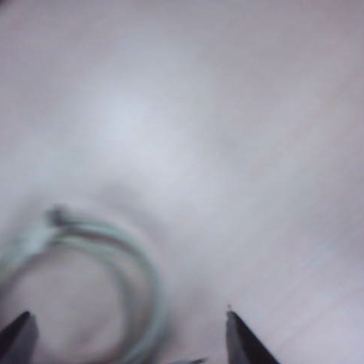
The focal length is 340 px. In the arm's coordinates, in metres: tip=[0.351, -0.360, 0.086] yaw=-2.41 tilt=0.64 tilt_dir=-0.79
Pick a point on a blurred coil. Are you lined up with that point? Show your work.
Blurred coil: pixel (76, 288)
Spot straight below the gripper: (142, 289)
Gap right in the picture ≈ -0.028 m
Gap up in the picture ≈ -0.001 m
Picture right, in the arm's axes = (cos(yaw), sin(yaw)) = (cos(-2.41), sin(-2.41)) = (-0.744, -0.668)
Picture up, in the arm's axes = (-sin(yaw), cos(yaw)) = (0.668, -0.744)
Move = gap right · picture right + gap up · picture up = -0.028 · (-0.744, -0.668) + (-0.001) · (0.668, -0.744) = (0.020, 0.019) m
Goal = tip + move = (0.351, -0.360) + (0.020, 0.019) = (0.371, -0.341) m
Length of the move = √(0.020² + 0.019²) = 0.028 m
Lined up (within 0.02 m)? 0.028 ≥ 0.02, so no
